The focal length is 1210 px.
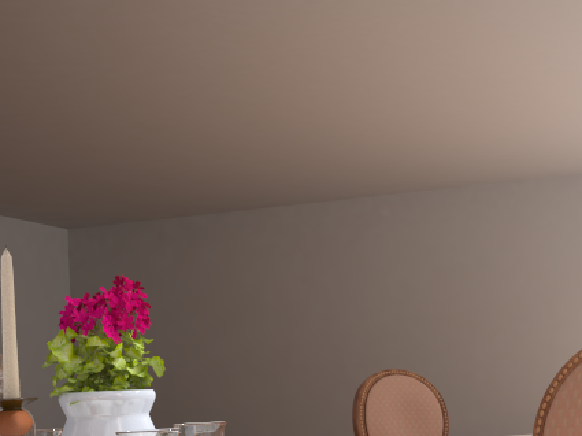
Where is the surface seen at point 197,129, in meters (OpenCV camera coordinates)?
(-1.08, -1.01, 14.31)

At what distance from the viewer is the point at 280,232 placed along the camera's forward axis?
20107mm

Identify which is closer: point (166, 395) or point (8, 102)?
point (8, 102)

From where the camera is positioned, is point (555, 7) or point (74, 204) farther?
point (74, 204)

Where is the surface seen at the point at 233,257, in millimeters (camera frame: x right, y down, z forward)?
(-960, 658, 20358)

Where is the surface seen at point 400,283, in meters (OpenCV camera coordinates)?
(1.74, 1.03, 19.24)

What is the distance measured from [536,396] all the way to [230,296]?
5.35 meters

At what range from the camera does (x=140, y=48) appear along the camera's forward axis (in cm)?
1104

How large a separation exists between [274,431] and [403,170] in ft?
16.7

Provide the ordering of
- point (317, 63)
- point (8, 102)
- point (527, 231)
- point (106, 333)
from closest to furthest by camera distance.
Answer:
point (106, 333) → point (317, 63) → point (8, 102) → point (527, 231)

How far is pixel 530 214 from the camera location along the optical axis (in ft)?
61.1

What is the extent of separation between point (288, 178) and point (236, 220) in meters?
2.92

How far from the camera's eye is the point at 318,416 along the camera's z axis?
19.5 m

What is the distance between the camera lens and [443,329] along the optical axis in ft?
61.9

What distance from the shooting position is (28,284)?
66.5ft

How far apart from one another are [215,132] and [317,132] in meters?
1.22

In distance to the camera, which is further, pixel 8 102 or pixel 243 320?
pixel 243 320

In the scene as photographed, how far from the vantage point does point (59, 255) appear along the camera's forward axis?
837 inches

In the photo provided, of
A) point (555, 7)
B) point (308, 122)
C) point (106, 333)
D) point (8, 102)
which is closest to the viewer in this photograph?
point (106, 333)

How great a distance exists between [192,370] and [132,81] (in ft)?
30.0

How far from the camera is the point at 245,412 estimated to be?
785 inches

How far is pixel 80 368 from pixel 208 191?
1722 centimetres

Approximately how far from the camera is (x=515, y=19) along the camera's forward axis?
35.1ft
